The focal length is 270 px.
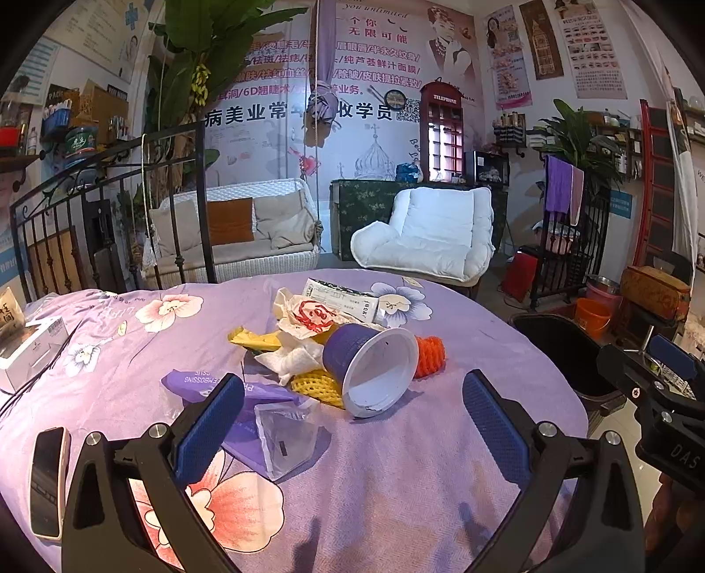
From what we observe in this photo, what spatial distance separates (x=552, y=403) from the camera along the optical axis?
230 millimetres

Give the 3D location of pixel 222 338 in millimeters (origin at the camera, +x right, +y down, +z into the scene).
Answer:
(-207, 67, 387)

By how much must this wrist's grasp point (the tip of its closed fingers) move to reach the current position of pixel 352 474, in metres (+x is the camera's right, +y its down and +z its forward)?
(-0.001, 0.113, 0.059)

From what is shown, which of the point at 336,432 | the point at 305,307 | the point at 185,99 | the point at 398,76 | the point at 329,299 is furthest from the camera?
the point at 398,76

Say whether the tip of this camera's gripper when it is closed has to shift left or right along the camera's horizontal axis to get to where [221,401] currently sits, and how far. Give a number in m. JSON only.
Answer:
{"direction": "left", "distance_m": 0.048}

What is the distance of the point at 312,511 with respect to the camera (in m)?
0.15

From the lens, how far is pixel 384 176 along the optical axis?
266.4 cm

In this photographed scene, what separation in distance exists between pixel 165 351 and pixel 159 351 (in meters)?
0.01

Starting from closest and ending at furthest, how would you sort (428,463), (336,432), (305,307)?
(428,463) → (336,432) → (305,307)

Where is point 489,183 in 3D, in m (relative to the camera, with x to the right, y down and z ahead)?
(1.535, -1.281, 2.600)

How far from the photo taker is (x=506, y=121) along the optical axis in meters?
2.21

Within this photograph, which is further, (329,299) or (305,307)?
(329,299)

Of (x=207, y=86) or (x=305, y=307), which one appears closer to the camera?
(x=305, y=307)

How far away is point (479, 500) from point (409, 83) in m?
3.35

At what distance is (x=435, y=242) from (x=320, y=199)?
137.5 centimetres

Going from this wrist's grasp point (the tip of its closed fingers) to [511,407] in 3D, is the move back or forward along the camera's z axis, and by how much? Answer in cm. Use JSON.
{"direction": "back", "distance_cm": 5.5}

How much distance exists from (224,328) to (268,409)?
27.0 centimetres

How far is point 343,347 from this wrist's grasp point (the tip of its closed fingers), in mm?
115

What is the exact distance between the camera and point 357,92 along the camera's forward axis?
2.22 metres

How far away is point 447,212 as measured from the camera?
1.89 meters

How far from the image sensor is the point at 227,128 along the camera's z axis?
2.06m

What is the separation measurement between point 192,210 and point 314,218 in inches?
37.18

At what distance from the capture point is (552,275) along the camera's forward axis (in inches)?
60.02

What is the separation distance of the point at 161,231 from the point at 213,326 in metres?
1.58

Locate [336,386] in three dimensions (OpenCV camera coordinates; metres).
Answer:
(-0.018, 0.096, 0.277)

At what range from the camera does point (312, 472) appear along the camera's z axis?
19.1 cm

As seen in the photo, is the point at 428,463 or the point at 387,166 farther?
the point at 387,166
